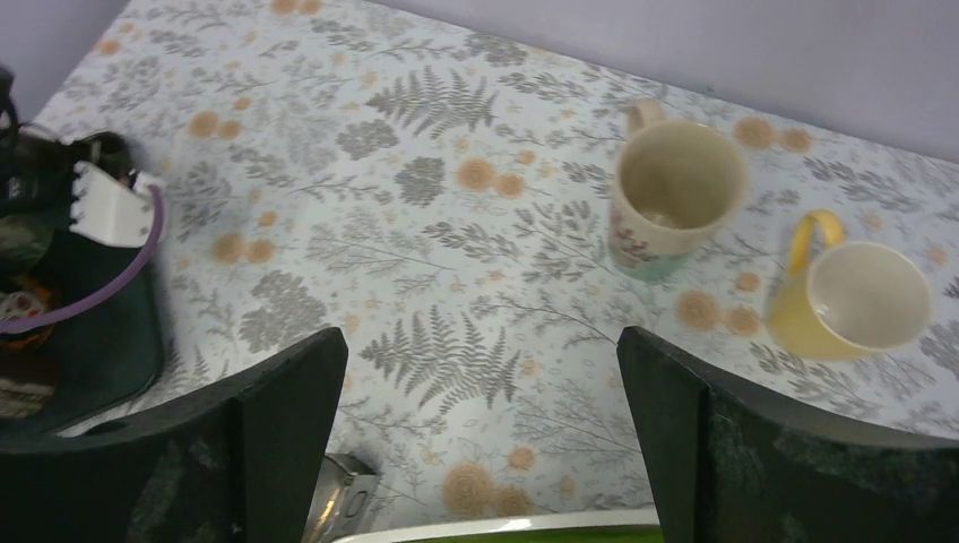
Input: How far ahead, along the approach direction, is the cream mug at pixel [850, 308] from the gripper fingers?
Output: Approx. 6.3 inches.
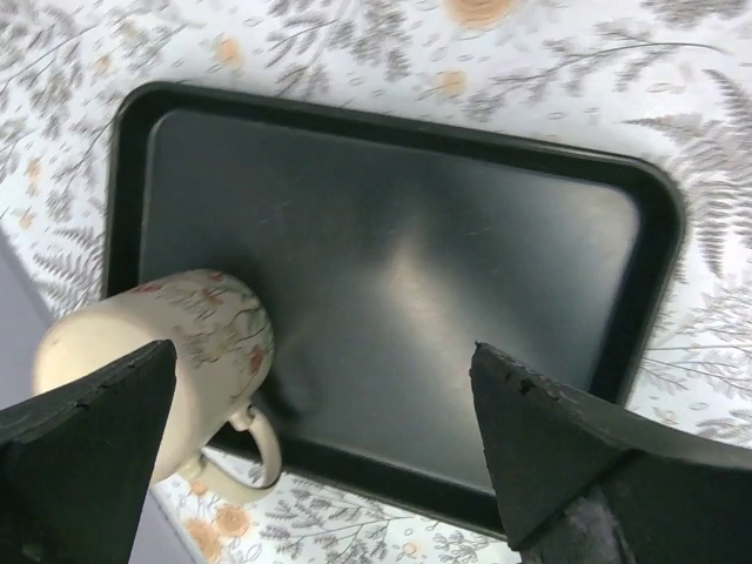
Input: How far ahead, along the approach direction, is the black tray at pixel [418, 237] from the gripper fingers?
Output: Approx. 5.7 inches.
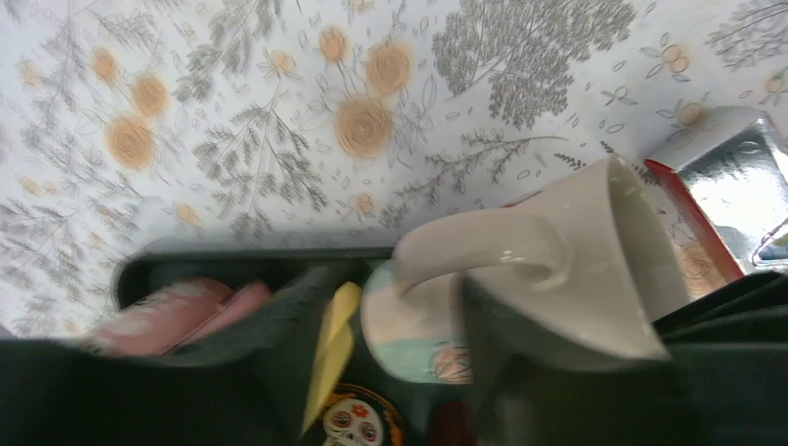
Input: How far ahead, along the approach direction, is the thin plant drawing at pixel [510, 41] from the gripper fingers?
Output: Approx. 6.2 inches.
